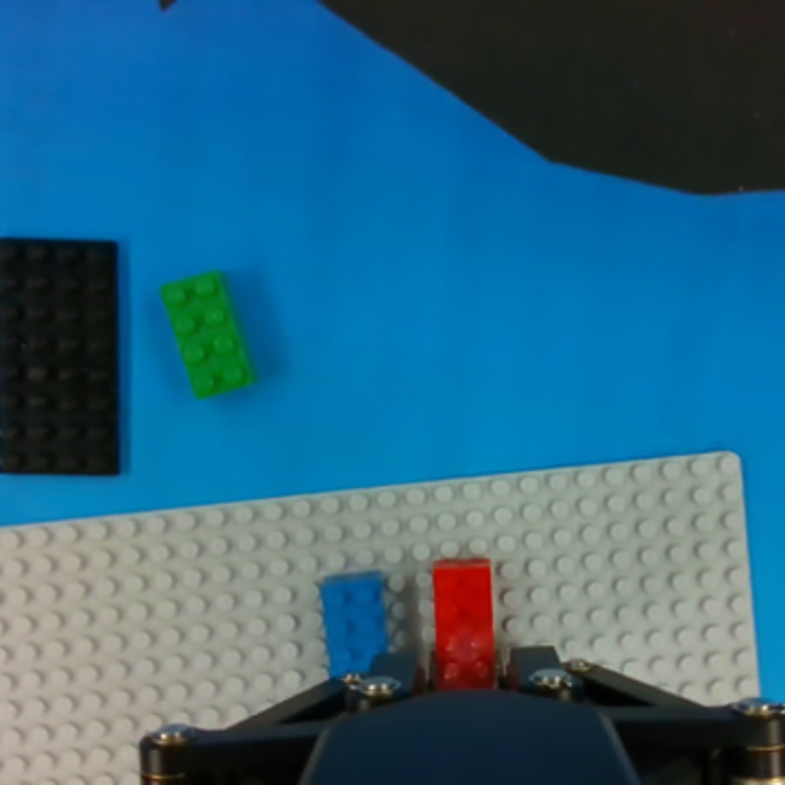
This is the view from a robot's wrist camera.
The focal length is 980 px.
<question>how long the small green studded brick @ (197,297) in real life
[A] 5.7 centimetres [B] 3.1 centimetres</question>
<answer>[B]</answer>
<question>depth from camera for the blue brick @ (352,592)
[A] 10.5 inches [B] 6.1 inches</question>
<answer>[A]</answer>
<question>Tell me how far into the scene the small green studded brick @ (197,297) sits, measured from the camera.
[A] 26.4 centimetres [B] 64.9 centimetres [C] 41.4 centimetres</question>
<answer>[A]</answer>
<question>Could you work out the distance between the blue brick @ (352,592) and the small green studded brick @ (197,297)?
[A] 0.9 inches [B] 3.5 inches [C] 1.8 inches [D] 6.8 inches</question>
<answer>[B]</answer>
